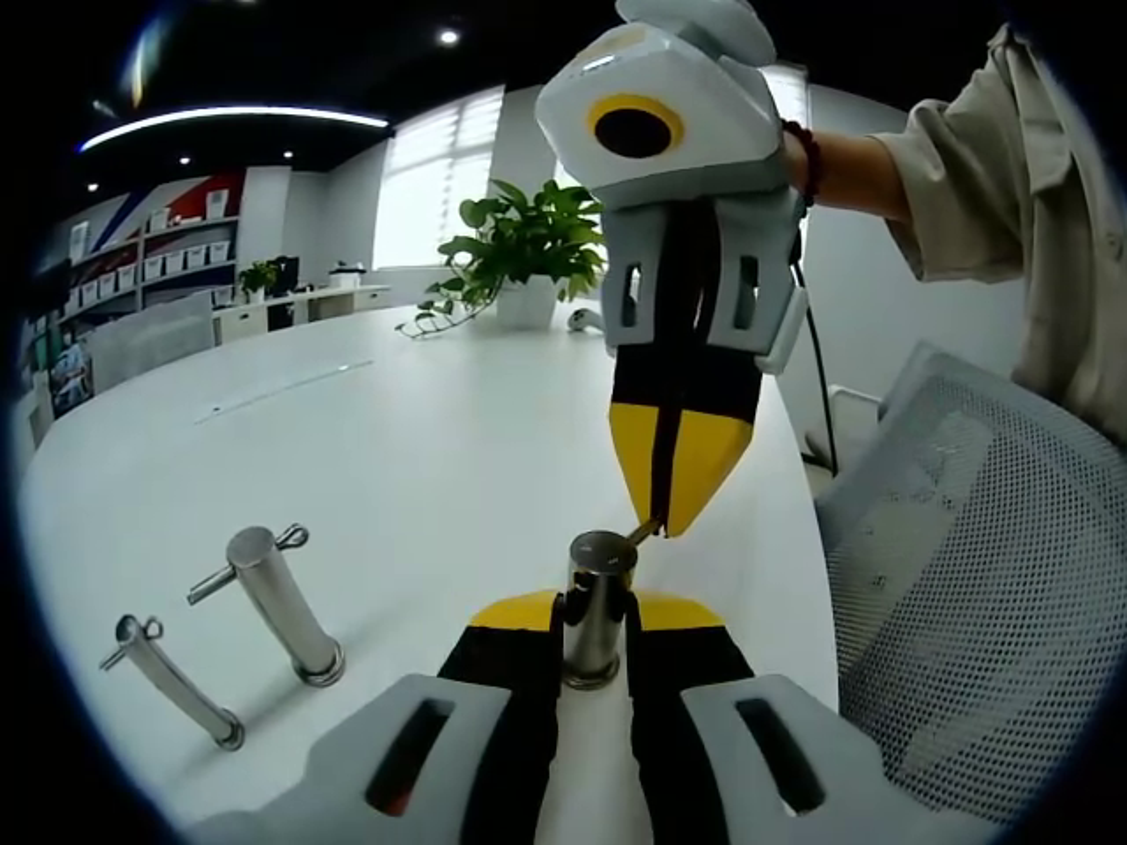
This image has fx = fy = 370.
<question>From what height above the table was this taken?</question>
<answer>13.6 centimetres.</answer>
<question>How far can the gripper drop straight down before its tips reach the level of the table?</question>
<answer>3.7 centimetres.</answer>
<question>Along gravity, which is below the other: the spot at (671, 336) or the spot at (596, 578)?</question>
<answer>The spot at (596, 578).</answer>
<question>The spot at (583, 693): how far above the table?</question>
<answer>0.0 centimetres.</answer>
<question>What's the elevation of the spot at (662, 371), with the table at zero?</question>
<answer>10.6 centimetres.</answer>
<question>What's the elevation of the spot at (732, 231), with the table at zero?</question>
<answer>16.1 centimetres.</answer>
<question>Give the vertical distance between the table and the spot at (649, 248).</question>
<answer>15.0 centimetres.</answer>
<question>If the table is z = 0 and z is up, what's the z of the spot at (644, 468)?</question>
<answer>7.4 centimetres.</answer>
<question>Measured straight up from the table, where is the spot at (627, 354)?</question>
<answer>10.9 centimetres.</answer>
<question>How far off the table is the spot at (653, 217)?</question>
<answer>16.4 centimetres.</answer>
